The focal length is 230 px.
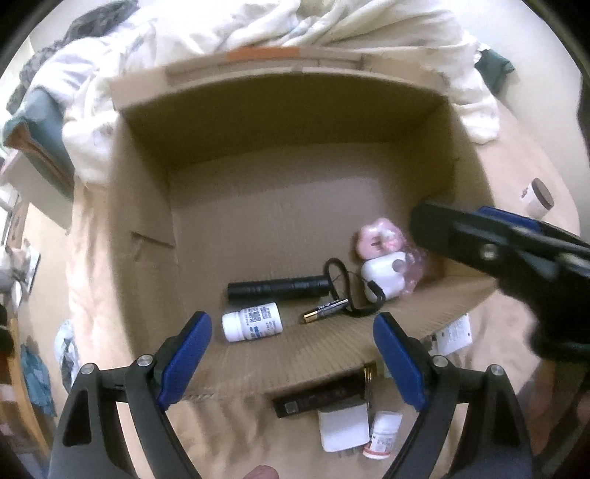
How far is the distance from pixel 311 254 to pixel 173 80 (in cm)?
29.1

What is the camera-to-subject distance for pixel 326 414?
5.94 inches

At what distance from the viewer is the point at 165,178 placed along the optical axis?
0.615 feet

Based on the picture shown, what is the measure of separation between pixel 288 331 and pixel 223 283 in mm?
72

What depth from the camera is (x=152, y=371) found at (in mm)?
66

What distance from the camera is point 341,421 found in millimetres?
147

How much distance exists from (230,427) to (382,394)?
146 millimetres

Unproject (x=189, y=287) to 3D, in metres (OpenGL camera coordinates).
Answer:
(-0.094, -0.034, -0.191)

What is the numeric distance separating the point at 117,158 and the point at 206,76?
215 mm

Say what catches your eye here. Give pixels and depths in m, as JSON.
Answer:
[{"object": "tan bed sheet", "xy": [229, 435], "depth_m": 0.153}, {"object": "open brown cardboard box", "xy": [148, 228], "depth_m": 0.140}, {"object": "dark flat bar", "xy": [317, 400], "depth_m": 0.166}]

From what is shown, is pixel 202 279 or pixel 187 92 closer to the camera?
pixel 187 92

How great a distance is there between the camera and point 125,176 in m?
0.111

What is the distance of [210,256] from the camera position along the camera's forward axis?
19.8cm

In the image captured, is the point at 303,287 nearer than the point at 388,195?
Yes

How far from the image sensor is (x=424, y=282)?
210 mm

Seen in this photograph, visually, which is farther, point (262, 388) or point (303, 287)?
point (303, 287)

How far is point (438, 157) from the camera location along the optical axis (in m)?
0.190

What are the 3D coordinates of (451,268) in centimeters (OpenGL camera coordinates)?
(17.5, -1.9, -20.6)
